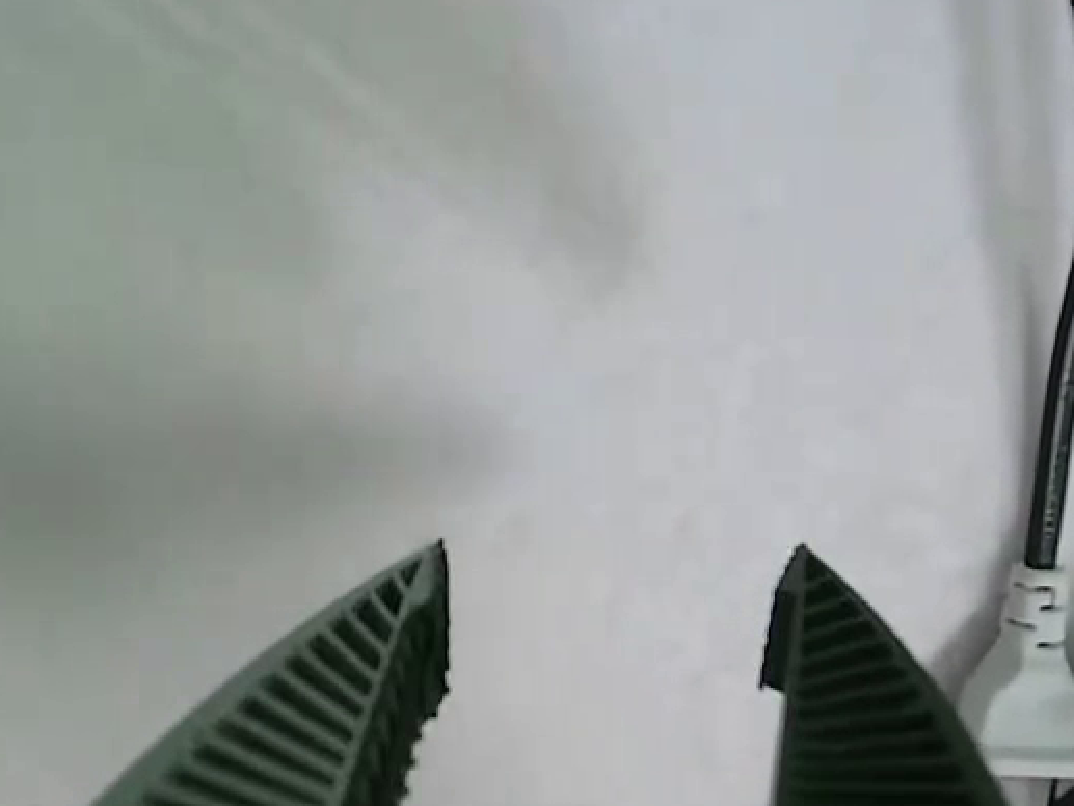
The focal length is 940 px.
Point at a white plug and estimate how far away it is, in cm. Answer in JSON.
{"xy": [1025, 707], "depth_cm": 16.5}
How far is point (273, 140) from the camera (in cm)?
14.5
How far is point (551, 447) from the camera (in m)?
0.160
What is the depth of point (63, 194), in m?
0.147
